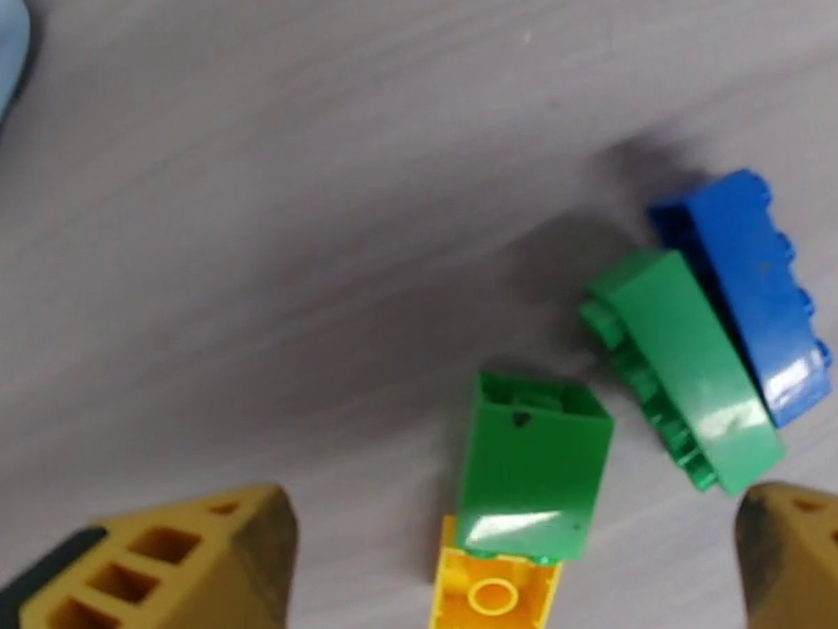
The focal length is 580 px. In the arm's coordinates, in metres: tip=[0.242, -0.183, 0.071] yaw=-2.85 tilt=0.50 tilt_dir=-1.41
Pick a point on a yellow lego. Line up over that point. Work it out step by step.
Yellow lego: at (498, 598)
Going straight down, the gripper lands at: (503, 464)
Offset right in the image: about -0.001 m
Offset up in the image: about -0.048 m
Image right, in the arm's axes = (cos(yaw), sin(yaw)) = (cos(-2.85), sin(-2.85)) = (-0.958, -0.287)
Image up, in the arm's axes = (-sin(yaw), cos(yaw)) = (0.287, -0.958)
Move = offset right * image right + offset up * image up = -0.001 * (-0.958, -0.287) + (-0.048) * (0.287, -0.958) = (-0.013, 0.046) m
New position = tip + move = (0.242, -0.183) + (-0.013, 0.046) = (0.229, -0.137) m
Length of the move = sqrt((-0.013)^2 + 0.046^2) = 0.048 m
Lined up before moving (within 0.02 m)? 0.048 >= 0.02, so no
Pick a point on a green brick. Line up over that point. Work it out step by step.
Green brick: at (647, 310)
Going straight down, the gripper lands at: (503, 464)
Offset right in the image: about 0.031 m
Offset up in the image: about 0.034 m
Image right, in the arm's axes = (cos(yaw), sin(yaw)) = (cos(-2.85), sin(-2.85)) = (-0.958, -0.287)
Image up, in the arm's axes = (-sin(yaw), cos(yaw)) = (0.287, -0.958)
Move = offset right * image right + offset up * image up = 0.031 * (-0.958, -0.287) + 0.034 * (0.287, -0.958) = (-0.020, -0.041) m
New position = tip + move = (0.242, -0.183) + (-0.020, -0.041) = (0.222, -0.224) m
Length of the move = sqrt((-0.020)^2 + (-0.041)^2) = 0.046 m
Lined up before moving (within 0.02 m)? 0.046 >= 0.02, so no
